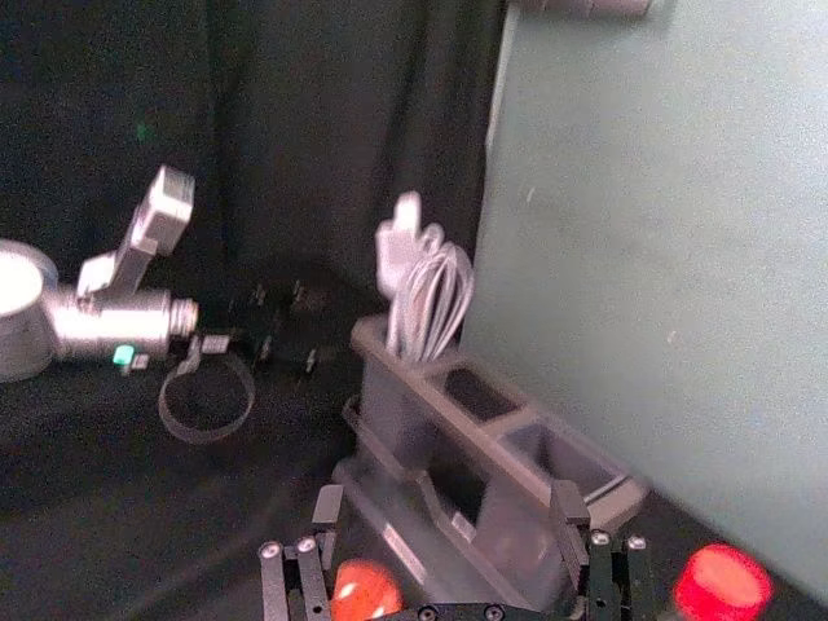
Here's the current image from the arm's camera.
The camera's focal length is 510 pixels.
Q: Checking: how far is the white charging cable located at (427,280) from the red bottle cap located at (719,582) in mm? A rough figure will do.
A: approximately 252 millimetres
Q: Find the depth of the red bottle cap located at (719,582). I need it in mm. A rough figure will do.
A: approximately 219 millimetres
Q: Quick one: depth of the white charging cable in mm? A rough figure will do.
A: approximately 387 millimetres
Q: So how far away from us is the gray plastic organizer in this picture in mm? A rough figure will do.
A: approximately 513 millimetres
